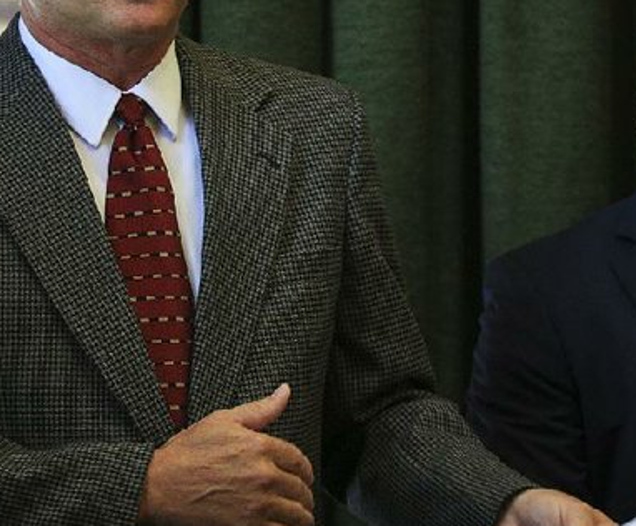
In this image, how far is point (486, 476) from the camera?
1897mm

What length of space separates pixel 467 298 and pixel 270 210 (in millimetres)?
839

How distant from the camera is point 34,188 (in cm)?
185

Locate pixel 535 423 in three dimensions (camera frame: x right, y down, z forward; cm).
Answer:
(29, 22, 228)

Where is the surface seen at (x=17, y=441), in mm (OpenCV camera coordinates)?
(-320, 191, 1825)

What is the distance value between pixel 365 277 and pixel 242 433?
0.38m

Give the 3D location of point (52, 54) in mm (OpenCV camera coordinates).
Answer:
(-305, -240, 1949)

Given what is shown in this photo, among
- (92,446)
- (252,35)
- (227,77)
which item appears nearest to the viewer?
(92,446)

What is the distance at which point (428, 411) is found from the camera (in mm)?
1988

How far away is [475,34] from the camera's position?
2.70 m

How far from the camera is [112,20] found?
6.18 feet

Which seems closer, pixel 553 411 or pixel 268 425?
pixel 268 425

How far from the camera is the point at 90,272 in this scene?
5.99ft

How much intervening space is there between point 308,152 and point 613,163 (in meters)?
0.90

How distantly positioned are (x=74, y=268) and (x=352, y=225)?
1.16ft

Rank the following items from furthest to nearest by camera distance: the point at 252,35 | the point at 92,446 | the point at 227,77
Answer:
the point at 252,35 > the point at 227,77 > the point at 92,446

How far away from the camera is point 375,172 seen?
2.05m

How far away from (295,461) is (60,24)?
58 centimetres

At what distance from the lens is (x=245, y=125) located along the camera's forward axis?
1.99 metres

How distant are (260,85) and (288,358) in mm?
367

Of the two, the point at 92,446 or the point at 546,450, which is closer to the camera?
the point at 92,446

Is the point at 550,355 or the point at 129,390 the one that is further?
the point at 550,355

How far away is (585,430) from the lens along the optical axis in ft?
7.50
